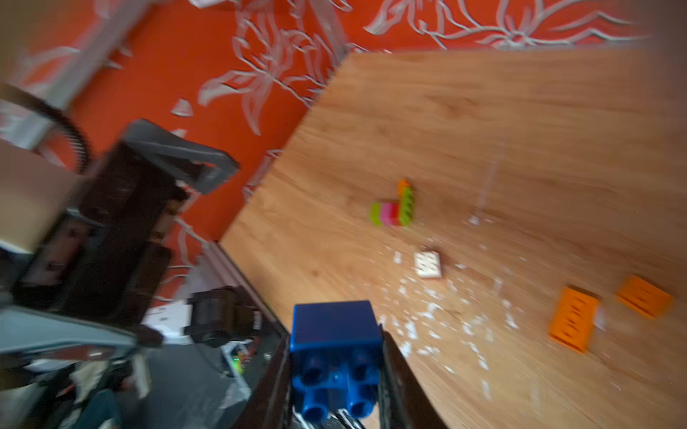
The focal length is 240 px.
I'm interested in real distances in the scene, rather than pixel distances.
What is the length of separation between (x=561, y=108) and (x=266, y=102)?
68.9cm

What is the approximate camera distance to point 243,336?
0.48 metres

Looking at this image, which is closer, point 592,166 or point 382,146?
point 592,166

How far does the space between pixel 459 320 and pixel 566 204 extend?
0.22 m

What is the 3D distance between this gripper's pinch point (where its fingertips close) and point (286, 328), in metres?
0.44

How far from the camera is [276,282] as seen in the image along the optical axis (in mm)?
549

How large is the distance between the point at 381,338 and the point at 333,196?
499 mm

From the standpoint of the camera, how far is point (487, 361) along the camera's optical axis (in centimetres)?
32.1

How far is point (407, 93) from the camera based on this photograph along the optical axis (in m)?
0.60

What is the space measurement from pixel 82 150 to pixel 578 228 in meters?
0.58

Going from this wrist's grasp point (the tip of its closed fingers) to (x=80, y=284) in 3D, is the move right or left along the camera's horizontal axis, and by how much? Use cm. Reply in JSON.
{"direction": "left", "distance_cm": 15.1}

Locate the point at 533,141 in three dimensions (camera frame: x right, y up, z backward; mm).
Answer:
(337, 108, -410)

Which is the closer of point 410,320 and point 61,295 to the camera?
point 61,295

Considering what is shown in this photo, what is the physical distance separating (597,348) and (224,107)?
2.685 ft

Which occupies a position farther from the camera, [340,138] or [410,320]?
[340,138]

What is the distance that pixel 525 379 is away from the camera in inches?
11.72

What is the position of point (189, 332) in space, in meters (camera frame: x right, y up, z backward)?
(-0.241, -0.190, -0.396)

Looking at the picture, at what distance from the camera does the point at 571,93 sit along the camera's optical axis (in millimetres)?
413

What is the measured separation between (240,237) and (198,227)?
143 millimetres

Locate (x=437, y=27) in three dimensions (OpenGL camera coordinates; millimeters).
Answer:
(252, 423, -598)

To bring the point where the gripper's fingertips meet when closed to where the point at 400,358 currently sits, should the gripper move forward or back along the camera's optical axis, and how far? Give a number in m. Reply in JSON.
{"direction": "back", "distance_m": 0.017}

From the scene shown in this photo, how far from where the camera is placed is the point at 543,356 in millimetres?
299

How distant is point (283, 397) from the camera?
0.07 metres

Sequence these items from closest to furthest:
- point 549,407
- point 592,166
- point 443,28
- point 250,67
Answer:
1. point 549,407
2. point 592,166
3. point 443,28
4. point 250,67

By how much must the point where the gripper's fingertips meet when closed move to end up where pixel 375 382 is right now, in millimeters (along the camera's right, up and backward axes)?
(12, -2, 17)

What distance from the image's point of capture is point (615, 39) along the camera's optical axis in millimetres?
420

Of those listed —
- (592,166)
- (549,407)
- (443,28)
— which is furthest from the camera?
(443,28)
